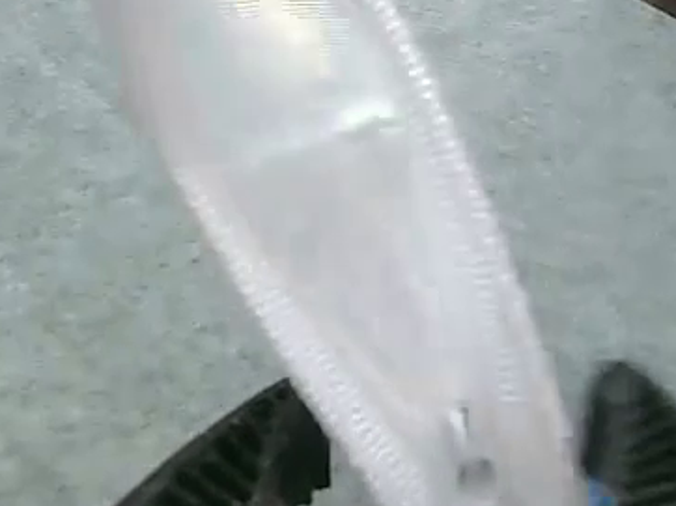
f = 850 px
Operator: Given the zipper near (413, 94) and the spot at pixel (637, 183), return the one farther from the camera. Reply in plain English.
Robot: The spot at pixel (637, 183) is the more distant one.
Operator: Which is nearer in depth, the spot at pixel (344, 45) or the spot at pixel (27, 456)? Reply in plain English.
Robot: The spot at pixel (344, 45) is closer.
Operator: how much further is the spot at pixel (499, 139) than the spot at pixel (333, 333) from the cam
Reply in plain English.
Robot: The spot at pixel (499, 139) is farther by 29.9 cm.
Operator: Quick check: how far is the zipper near (413, 94) from the spot at pixel (159, 45)? Reply in plain English.
Robot: It's about 3.8 cm.
Operator: What's the range from the camera to the spot at pixel (150, 27)? Reply in plain English.
Robot: That's 12.9 cm.
Operator: The spot at pixel (333, 333) to the spot at pixel (499, 139), how far? Reply in plain English.
Robot: Looks like 31.8 cm.
